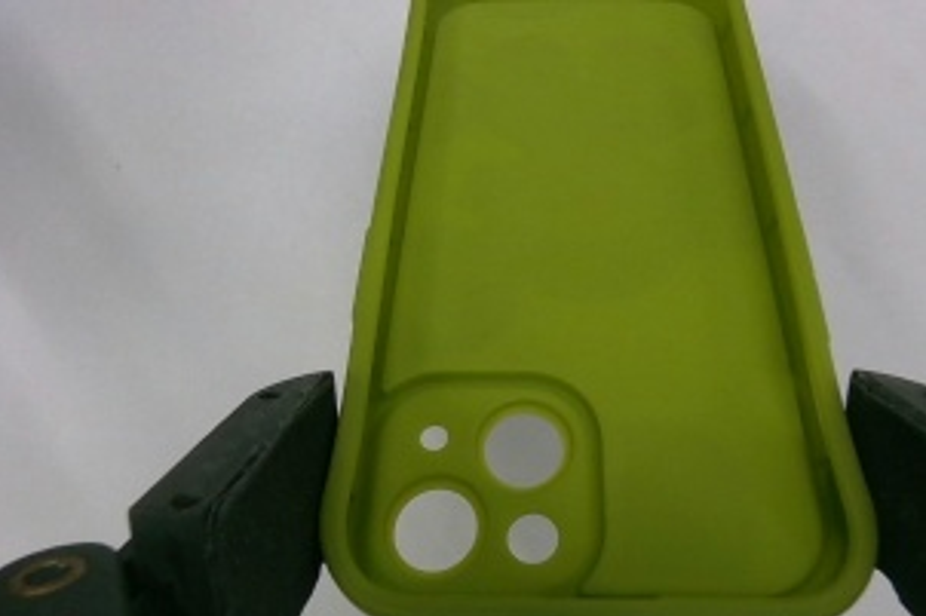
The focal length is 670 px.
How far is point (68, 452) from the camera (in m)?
0.196
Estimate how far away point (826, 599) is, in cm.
8.0
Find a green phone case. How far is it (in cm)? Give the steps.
Location: (596, 308)
Edges: (354, 317), (823, 317)
Size in pixels = 823 - 354 = 469 px
Real size ≈ 7.1 cm
Depth = focal length * real size / size in pixels = 670 * 7.1 / 469 = 10.1 cm
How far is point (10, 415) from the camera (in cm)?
19.8
